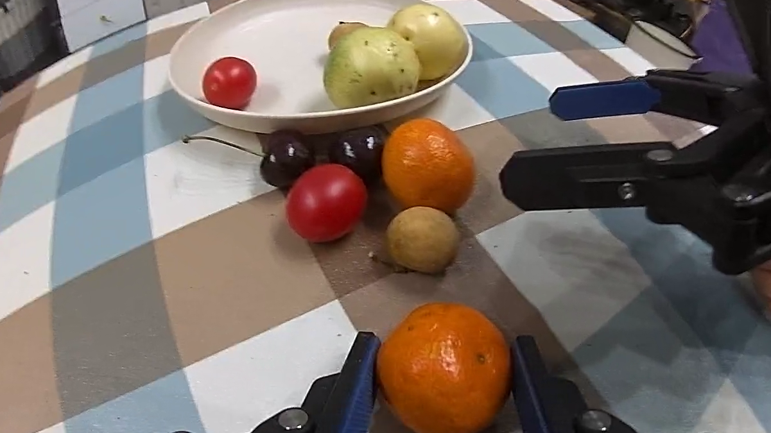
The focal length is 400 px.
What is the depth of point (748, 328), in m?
0.205
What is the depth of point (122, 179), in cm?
19.4
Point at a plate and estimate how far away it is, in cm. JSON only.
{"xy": [278, 29], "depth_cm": 31.0}
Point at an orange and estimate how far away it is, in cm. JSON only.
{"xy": [442, 365], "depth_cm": 11.5}
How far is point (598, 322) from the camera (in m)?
0.192
